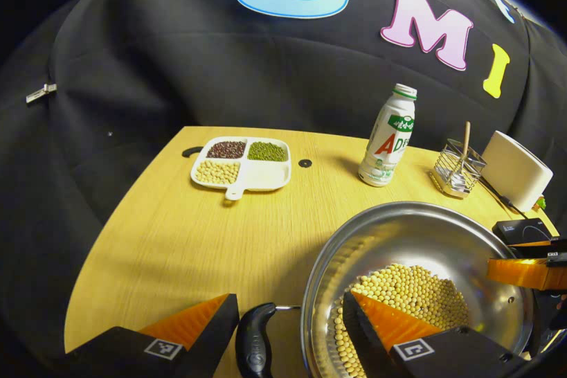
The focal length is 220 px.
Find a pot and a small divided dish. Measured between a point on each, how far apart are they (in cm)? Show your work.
Pot: at (406, 232), depth ≈ 22.9 cm
Small divided dish: at (262, 176), depth ≈ 33.0 cm
Difference in the image plane ≈ 19.6 cm
Depth difference = 33.0 - 22.9 = 10.1 cm
Total distance = sqrt(difference in the image plane^2 + depth difference^2) = sqrt(19.6^2 + 10.1^2) = 22.0 cm
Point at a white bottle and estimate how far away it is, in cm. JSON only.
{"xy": [394, 124], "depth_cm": 29.2}
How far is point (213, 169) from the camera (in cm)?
33.0
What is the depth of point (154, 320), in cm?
15.0
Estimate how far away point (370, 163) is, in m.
0.36
